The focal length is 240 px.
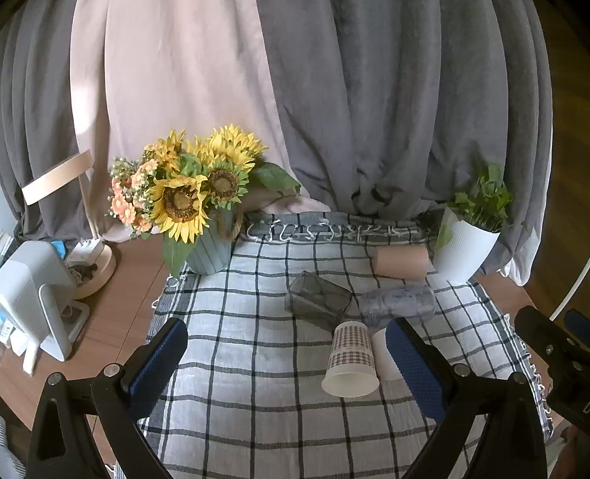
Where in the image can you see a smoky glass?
(317, 303)

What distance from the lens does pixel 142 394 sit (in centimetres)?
5.6

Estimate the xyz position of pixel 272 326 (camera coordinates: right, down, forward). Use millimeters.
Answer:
(-35, 139, 366)

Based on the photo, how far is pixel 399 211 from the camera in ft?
1.798

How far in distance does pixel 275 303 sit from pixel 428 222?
43.7cm

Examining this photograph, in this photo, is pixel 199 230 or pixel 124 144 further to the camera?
pixel 124 144

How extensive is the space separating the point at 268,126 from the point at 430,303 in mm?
480

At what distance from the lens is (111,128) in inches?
15.31

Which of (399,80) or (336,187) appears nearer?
(399,80)

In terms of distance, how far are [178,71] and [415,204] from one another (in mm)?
634

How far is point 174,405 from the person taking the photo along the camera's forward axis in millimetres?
239

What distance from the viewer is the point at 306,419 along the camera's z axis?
24.3 centimetres

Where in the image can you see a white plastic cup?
[383, 355]

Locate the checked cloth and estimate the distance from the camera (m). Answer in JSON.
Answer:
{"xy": [250, 416], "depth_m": 0.243}

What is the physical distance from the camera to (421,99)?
1.146 ft

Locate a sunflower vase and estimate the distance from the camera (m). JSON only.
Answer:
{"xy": [207, 248], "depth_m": 0.409}

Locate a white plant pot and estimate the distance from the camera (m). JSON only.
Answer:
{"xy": [466, 252], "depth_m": 0.398}

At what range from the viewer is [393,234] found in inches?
22.53

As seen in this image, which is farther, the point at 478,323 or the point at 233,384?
the point at 478,323

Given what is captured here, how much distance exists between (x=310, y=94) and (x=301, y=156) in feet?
0.579

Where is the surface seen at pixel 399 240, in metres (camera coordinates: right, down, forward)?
(0.260, 0.001, 0.563)

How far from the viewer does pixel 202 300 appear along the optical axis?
0.401m

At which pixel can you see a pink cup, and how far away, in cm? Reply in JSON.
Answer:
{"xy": [401, 262], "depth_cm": 43.5}
